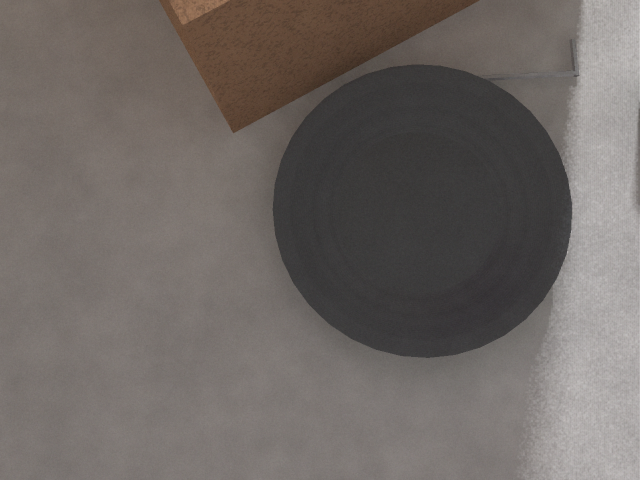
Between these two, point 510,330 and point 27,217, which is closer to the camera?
point 510,330

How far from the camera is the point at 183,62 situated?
502 millimetres

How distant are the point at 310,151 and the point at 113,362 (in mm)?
198

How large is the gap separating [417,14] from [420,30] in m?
0.032

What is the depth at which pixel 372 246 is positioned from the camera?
47.5 cm

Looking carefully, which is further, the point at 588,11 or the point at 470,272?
the point at 588,11

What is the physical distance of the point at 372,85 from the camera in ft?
1.564

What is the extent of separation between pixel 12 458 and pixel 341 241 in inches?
10.47

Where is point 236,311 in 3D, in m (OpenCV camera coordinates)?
(-0.058, 0.049, 0.474)

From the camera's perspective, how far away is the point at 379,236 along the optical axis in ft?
1.563

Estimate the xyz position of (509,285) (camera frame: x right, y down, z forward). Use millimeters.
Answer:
(127, 31, 461)

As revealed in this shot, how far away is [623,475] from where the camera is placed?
45.4 cm

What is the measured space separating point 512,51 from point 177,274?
0.289m

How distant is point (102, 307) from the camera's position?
476mm

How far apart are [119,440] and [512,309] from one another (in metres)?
0.277

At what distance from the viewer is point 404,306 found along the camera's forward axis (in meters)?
0.465

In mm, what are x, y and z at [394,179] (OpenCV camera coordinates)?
(52, -42, 482)

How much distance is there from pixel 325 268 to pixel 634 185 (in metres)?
0.226

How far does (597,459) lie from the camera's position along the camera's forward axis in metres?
0.456

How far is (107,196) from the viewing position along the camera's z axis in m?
0.488
